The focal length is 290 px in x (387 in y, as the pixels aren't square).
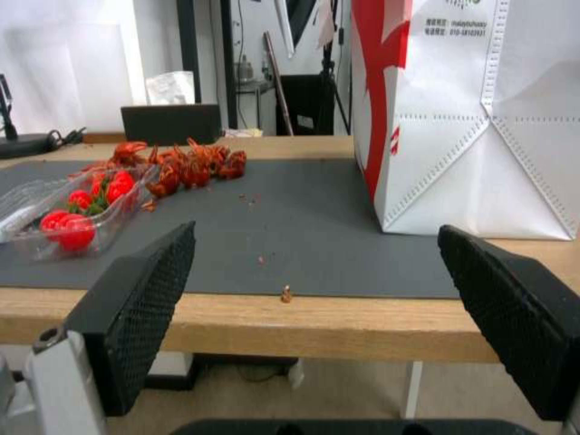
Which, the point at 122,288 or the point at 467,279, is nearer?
the point at 122,288

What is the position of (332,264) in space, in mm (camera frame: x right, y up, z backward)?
(39, -32, -282)

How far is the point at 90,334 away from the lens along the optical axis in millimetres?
67

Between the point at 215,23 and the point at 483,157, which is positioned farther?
the point at 215,23

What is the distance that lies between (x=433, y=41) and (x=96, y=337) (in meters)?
0.310

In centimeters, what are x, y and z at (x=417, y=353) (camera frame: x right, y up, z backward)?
(9.1, -7.2, -21.2)

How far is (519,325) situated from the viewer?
0.079 metres

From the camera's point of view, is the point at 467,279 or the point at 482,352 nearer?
the point at 467,279

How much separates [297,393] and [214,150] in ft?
2.834

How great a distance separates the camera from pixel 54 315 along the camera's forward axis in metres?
0.242

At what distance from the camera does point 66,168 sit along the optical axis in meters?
0.618

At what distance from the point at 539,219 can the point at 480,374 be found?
1096 mm

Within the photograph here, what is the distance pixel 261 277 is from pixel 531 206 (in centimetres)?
27.9

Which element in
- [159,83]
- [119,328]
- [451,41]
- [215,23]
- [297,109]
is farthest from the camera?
[297,109]

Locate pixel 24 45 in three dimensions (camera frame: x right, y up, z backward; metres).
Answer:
(-0.767, 0.378, -0.839)

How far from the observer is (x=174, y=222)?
0.379 m

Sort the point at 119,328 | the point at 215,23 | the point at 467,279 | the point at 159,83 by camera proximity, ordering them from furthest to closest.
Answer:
the point at 215,23
the point at 159,83
the point at 467,279
the point at 119,328

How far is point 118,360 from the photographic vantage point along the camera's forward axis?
0.070 meters

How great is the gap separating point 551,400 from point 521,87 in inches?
11.23

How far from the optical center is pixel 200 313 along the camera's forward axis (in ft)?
0.769

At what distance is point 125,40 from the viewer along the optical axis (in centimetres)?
78.3

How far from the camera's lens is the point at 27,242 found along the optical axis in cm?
29.9

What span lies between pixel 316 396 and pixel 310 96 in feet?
6.919
